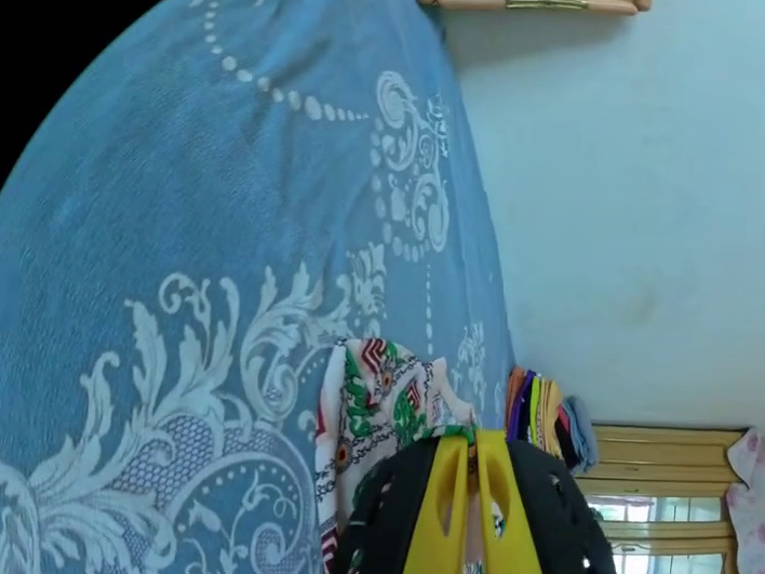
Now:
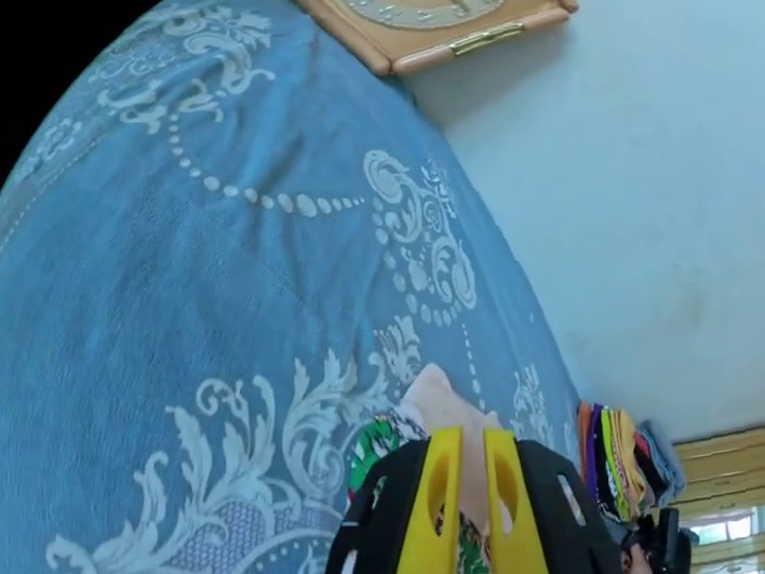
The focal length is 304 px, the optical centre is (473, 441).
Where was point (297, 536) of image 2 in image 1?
[245, 460]
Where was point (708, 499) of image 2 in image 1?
[614, 481]
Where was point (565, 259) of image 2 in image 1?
[537, 226]
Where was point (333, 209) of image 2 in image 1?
[336, 118]
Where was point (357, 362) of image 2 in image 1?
[325, 281]
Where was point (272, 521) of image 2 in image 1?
[221, 441]
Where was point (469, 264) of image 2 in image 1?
[447, 207]
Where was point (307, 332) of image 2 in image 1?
[284, 239]
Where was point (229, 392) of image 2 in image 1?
[194, 291]
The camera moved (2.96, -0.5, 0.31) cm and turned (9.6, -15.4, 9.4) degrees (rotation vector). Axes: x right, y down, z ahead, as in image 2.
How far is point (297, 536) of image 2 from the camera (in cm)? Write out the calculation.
Match in image 1: (245, 460)
Lens distortion: too large to triangulate
Depth ≈ 18.2 cm
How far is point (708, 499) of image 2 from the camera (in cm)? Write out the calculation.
Match in image 1: (614, 481)
Lens distortion: too large to triangulate
Depth ≈ 184.7 cm
